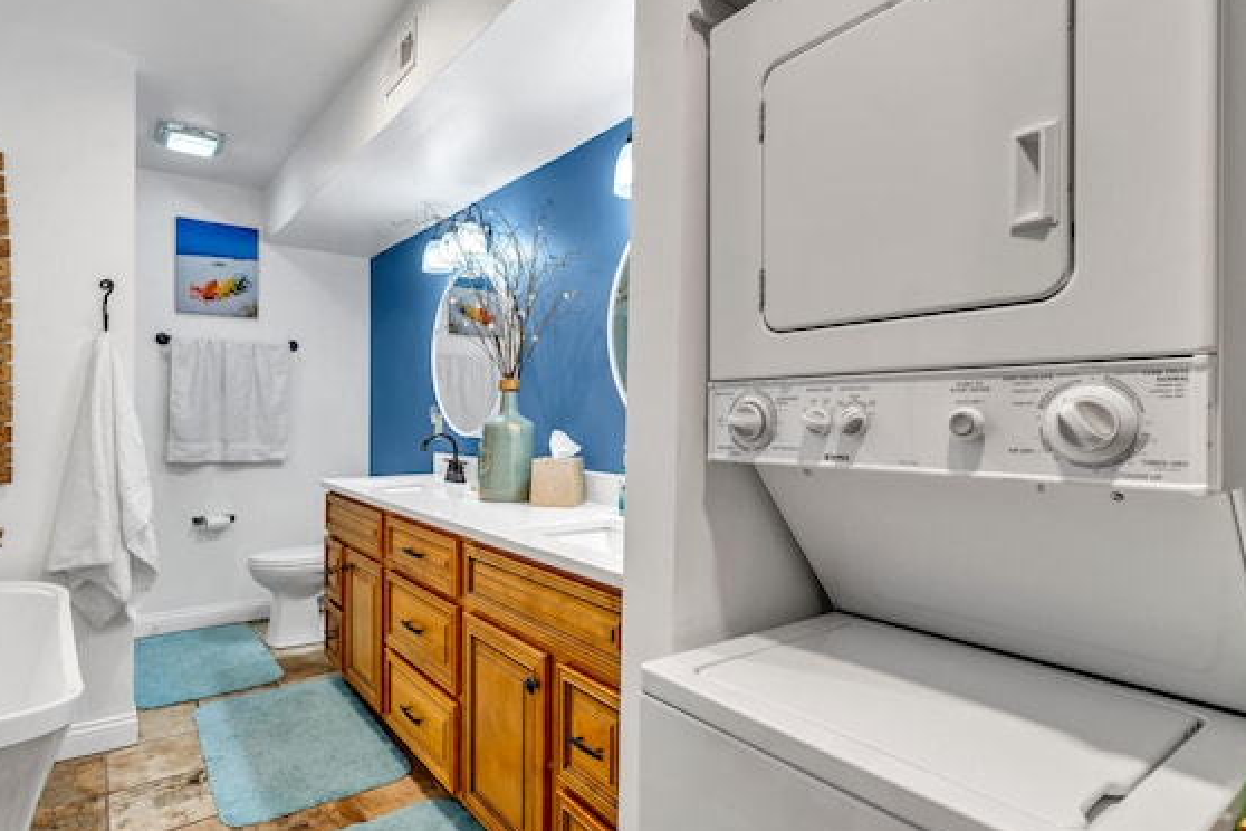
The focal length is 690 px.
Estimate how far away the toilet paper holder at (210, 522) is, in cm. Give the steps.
Edges: (191, 523), (235, 520)
Physical size: about 25.1 cm
Size in pixels = sqrt((235 - 191)^2 + (523 - 520)^2) = 44 px
Depth = focal length * physical size / size in pixels = 690 * 25.1 / 44 = 393.6 cm
